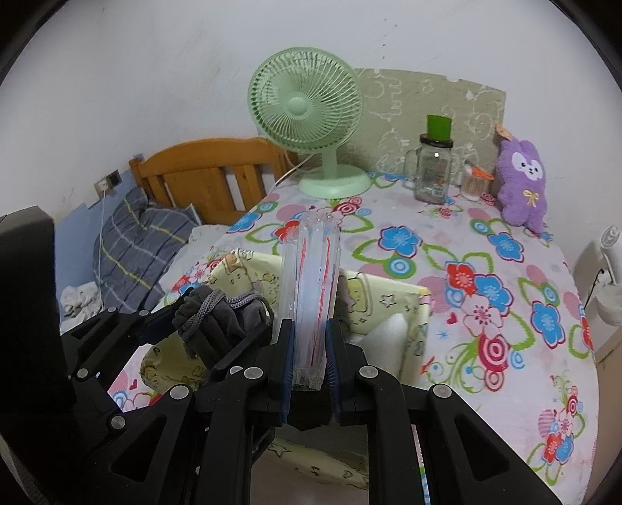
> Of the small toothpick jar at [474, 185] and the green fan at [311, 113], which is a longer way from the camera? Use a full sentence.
Looking at the small toothpick jar at [474, 185] and the green fan at [311, 113], the one further back is the small toothpick jar.
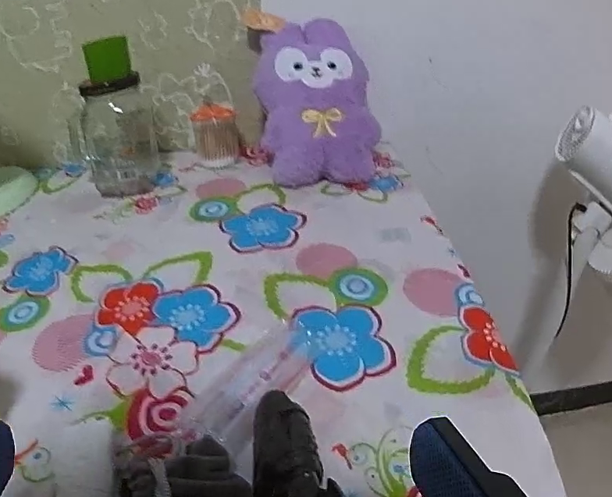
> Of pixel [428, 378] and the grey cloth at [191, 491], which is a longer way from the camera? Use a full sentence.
Looking at pixel [428, 378] and the grey cloth at [191, 491], the one further back is pixel [428, 378].
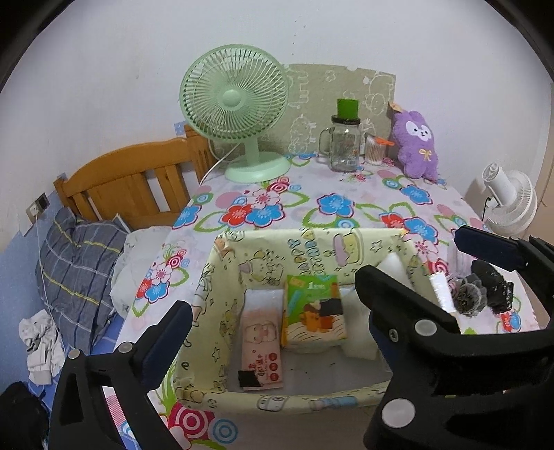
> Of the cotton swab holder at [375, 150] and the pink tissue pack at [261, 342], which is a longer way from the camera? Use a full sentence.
Looking at the cotton swab holder at [375, 150] and the pink tissue pack at [261, 342], the one further back is the cotton swab holder.
